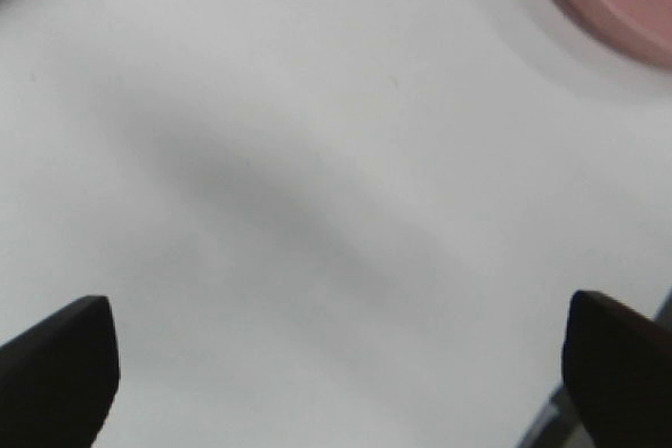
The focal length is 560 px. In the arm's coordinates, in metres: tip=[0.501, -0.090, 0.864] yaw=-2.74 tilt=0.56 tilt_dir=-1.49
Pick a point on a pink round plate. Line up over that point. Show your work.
Pink round plate: pixel (647, 3)
Going straight down, the gripper lands at: (271, 305)
Error right in the image ≈ 0.244 m
Error up in the image ≈ 0.198 m
Image right, in the arm's axes = (cos(yaw), sin(yaw)) = (cos(-2.74), sin(-2.74)) = (-0.920, -0.391)
Image up, in the arm's axes = (-sin(yaw), cos(yaw)) = (0.391, -0.920)
Move = error right * image right + error up * image up = 0.244 * (-0.920, -0.391) + 0.198 * (0.391, -0.920) = (-0.147, -0.278) m
Goal = tip + move = (0.501, -0.090) + (-0.147, -0.278) = (0.354, -0.368) m
Distance to move = sqrt((-0.147)^2 + (-0.278)^2) = 0.314 m
Lined up to begin with (within 0.02 m)? 0.314 >= 0.02, so no
